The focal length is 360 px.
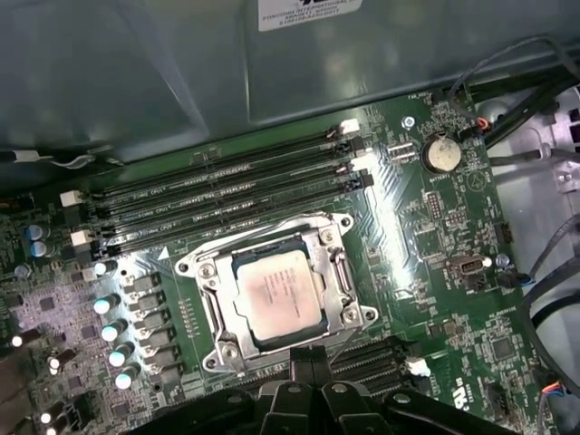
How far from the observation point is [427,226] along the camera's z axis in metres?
0.212

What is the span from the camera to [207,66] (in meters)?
0.115

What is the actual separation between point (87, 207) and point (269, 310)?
10.8 cm

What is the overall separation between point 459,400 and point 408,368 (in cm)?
4.9

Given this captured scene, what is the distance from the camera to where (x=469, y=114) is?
0.196 m

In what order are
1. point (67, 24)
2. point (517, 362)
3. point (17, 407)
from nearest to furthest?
1. point (67, 24)
2. point (17, 407)
3. point (517, 362)

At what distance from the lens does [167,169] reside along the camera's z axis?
0.647ft

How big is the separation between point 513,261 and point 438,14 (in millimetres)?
160

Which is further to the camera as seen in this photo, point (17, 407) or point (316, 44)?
point (17, 407)

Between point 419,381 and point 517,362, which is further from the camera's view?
point 517,362

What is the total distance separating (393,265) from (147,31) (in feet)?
0.562

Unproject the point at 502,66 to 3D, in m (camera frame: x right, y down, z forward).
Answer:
(0.127, -0.092, 0.211)

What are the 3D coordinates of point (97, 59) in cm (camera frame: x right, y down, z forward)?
(-5.2, -4.4, 9.7)

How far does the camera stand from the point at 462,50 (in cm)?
16.7

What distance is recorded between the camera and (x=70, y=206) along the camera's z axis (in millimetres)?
180

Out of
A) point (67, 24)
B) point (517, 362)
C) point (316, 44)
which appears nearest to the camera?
point (67, 24)

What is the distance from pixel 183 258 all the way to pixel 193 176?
4.6cm

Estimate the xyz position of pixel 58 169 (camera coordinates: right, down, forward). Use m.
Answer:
(-0.114, -0.025, 0.177)

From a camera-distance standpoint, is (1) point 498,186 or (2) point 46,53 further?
(1) point 498,186

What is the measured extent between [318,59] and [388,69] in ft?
0.163

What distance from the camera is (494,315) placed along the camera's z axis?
216 mm

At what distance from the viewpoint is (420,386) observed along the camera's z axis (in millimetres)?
198

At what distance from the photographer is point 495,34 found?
158 mm
